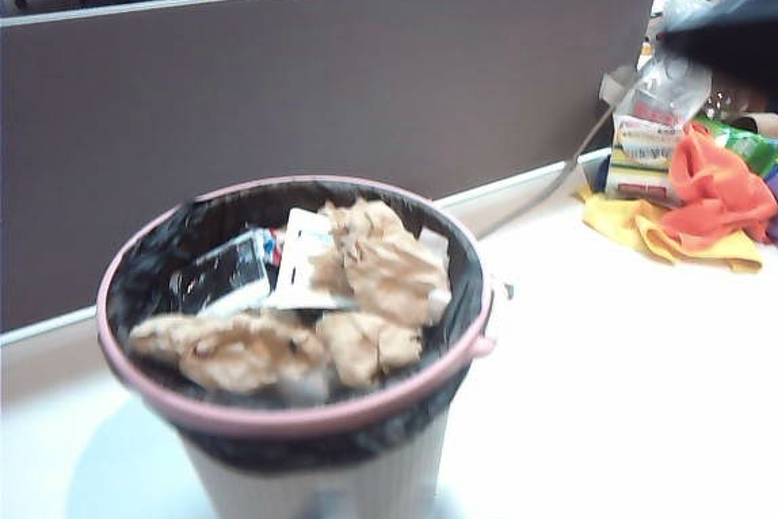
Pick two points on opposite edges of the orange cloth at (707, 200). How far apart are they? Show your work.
True size ≈ 17.2 cm
Opposite edges: (670, 170), (759, 241)
Apparent size = √((759 − 670)² + (241 − 170)²) = 114 px
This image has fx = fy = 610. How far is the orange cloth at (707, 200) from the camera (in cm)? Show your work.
Distance = focal length × true size / apparent size = 610 × 17.2 / 114 = 92.0 cm
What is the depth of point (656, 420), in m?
0.652
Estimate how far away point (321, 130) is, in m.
0.753
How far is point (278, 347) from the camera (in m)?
0.366
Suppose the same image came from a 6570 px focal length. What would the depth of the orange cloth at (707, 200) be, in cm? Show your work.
Distance = focal length × true size / apparent size = 6570 × 17.2 / 114 = 991.3 cm
